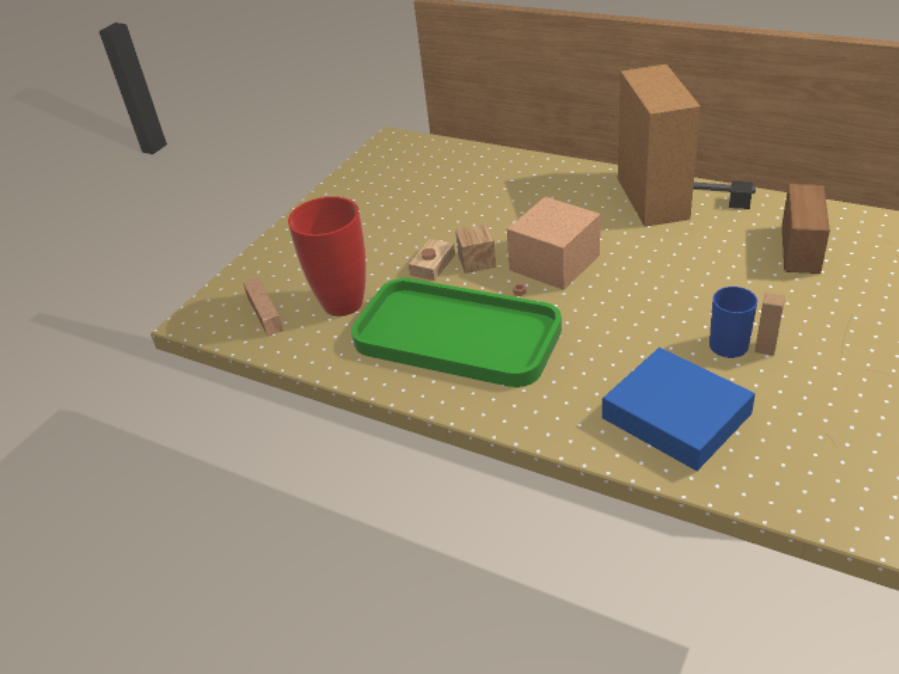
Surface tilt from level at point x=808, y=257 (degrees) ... 90
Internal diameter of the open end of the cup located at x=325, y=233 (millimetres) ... 81
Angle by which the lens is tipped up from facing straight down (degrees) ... 50
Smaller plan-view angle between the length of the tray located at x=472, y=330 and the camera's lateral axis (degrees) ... 23
